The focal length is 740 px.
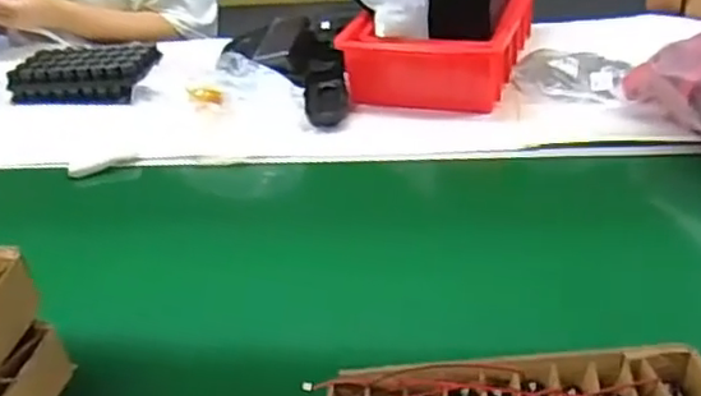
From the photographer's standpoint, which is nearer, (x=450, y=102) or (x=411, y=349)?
(x=450, y=102)

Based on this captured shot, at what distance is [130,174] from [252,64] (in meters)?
0.213

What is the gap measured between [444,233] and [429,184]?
0.236 ft

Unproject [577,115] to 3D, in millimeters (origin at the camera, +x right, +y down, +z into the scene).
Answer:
(260, -94, 837)

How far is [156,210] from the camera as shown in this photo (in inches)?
37.09

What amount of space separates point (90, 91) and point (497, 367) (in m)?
0.757

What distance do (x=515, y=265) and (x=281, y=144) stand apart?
358 mm

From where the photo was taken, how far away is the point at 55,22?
48.99 inches

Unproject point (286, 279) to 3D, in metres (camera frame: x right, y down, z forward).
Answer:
(-0.083, 0.106, 0.986)

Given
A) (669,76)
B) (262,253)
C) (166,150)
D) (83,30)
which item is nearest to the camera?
(669,76)

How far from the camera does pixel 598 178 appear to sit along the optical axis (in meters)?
0.928

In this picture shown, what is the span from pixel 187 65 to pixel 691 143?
0.676 meters

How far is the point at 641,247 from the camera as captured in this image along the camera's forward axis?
92.6 cm

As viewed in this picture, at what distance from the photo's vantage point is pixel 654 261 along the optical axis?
3.023 feet

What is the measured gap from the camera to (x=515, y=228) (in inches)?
38.83

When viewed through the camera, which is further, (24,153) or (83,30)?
(83,30)

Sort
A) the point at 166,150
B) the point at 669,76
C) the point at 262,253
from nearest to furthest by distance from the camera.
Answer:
1. the point at 669,76
2. the point at 166,150
3. the point at 262,253

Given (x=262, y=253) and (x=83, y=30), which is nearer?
(x=262, y=253)

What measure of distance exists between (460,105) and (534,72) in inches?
3.88

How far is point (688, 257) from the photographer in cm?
89.7

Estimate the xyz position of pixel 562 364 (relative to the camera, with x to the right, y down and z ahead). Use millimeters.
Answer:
(143, 112, 497)

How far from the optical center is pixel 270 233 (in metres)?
0.961

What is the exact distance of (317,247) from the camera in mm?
978
